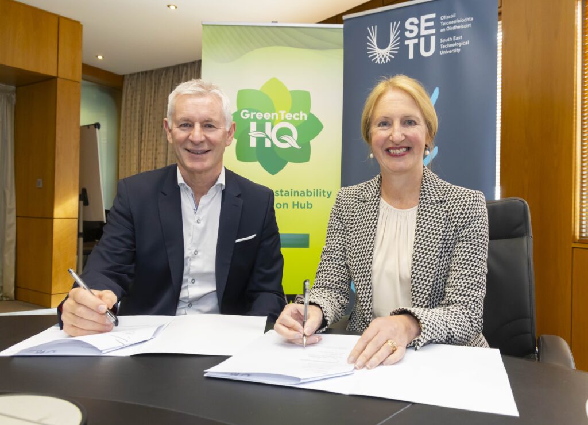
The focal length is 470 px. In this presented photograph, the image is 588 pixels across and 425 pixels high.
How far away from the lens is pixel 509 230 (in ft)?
5.16

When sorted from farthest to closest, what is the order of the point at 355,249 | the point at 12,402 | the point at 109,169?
the point at 109,169
the point at 355,249
the point at 12,402

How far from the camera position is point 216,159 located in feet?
6.02

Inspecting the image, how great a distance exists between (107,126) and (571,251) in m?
7.60

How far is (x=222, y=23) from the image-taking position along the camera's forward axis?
3.49 meters

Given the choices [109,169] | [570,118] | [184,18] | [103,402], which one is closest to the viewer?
[103,402]

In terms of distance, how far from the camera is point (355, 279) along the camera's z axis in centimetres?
152

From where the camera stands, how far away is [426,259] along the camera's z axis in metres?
1.42

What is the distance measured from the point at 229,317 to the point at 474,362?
2.11 feet

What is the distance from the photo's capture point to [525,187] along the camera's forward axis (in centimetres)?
350

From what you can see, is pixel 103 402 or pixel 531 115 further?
pixel 531 115

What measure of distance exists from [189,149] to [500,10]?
3180 mm

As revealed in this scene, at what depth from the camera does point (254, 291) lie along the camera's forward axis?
181 cm

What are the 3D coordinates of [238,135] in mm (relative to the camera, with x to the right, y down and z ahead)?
(-400, -555, 3418)

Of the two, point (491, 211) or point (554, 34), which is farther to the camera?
point (554, 34)

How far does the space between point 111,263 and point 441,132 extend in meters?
2.17

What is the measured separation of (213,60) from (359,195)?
2.28 meters

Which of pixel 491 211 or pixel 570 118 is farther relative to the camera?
pixel 570 118

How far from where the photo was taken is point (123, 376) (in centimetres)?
86

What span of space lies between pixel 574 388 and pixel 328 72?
9.90 ft

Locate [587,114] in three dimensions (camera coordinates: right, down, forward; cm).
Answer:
(199, -67, 321)

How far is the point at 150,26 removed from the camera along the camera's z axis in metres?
5.94

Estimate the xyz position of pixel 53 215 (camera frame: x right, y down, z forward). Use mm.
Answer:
(-2790, 33, 5496)
